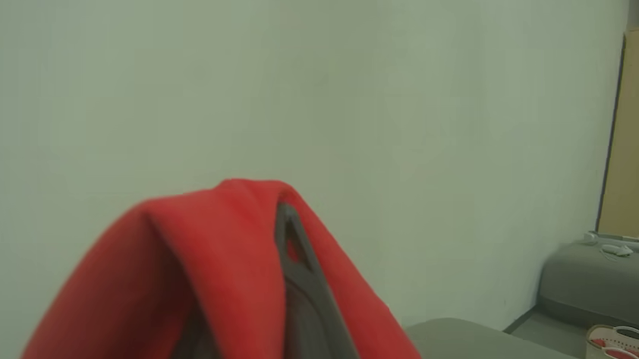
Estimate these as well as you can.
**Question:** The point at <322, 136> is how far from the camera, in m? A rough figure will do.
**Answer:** 0.55 m

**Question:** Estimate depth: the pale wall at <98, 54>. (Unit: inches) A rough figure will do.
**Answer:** 13 in

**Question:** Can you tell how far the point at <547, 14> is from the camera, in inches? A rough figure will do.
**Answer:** 42 in

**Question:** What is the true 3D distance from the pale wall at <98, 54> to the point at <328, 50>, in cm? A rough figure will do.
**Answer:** 30 cm

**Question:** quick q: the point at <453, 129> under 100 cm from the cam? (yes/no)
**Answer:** yes

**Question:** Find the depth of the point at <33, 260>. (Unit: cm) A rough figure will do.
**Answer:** 32 cm

